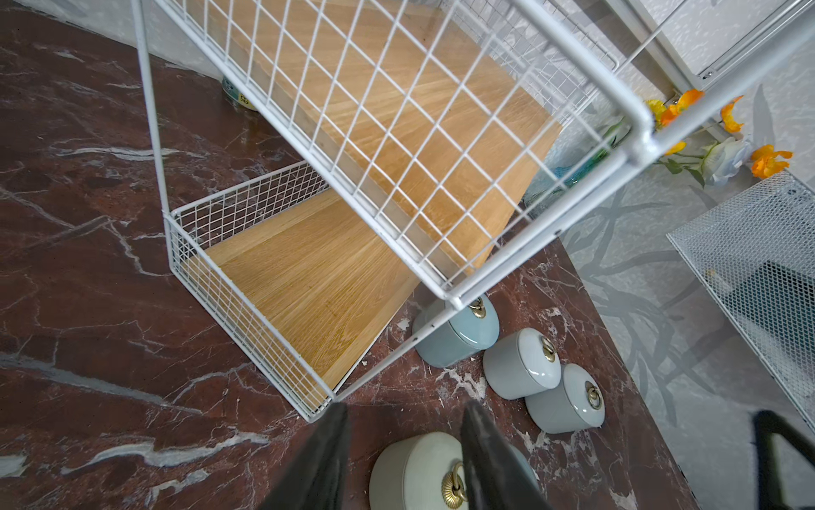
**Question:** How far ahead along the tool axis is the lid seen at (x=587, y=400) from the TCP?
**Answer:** 18.7 cm.

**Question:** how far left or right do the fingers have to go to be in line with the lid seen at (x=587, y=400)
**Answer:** Right: 23.5 cm.

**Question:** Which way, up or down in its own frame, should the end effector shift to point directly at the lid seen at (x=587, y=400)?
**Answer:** Down.

